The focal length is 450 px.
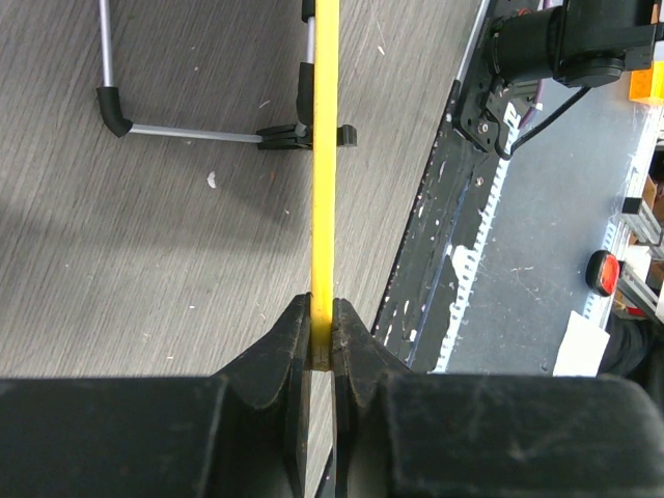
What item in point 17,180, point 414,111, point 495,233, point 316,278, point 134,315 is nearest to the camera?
point 316,278

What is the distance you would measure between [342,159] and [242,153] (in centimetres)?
9.0

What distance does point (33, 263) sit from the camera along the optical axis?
0.230 meters

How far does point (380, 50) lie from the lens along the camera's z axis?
36.8cm

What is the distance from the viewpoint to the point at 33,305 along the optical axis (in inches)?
9.15

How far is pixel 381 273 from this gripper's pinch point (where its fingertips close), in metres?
0.259

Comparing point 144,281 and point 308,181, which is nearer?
point 144,281

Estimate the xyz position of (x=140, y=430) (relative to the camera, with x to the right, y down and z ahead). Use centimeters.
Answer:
(-1.3, 1.3, 3.1)

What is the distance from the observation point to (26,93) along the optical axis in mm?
219

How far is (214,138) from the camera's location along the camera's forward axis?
283mm

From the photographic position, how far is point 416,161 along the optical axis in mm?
415

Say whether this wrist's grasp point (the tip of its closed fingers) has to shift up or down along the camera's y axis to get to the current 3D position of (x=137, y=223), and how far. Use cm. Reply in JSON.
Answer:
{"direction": "up", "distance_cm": 3.4}

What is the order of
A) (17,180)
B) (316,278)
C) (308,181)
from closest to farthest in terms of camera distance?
(316,278)
(17,180)
(308,181)

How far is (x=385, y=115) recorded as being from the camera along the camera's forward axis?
0.382 m

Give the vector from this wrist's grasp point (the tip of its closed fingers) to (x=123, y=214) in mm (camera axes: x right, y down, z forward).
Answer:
(-116, -39, 107)

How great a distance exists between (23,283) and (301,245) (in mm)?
179

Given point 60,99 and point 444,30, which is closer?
point 60,99

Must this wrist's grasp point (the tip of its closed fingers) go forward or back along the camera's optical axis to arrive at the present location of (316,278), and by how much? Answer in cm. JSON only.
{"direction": "back", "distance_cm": 3.2}

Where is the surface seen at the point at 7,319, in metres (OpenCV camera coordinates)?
(-0.167, 0.036, 0.226)

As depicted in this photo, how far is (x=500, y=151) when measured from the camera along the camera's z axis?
49.3 cm

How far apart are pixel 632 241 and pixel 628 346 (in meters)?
0.263

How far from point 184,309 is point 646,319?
1.131m

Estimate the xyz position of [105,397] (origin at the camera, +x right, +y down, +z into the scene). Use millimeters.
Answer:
(-17, 11, 32)

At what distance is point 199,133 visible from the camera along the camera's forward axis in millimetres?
276

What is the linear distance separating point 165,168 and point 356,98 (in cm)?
16.5

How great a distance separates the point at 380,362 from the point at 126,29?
0.243 metres

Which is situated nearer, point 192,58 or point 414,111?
point 192,58
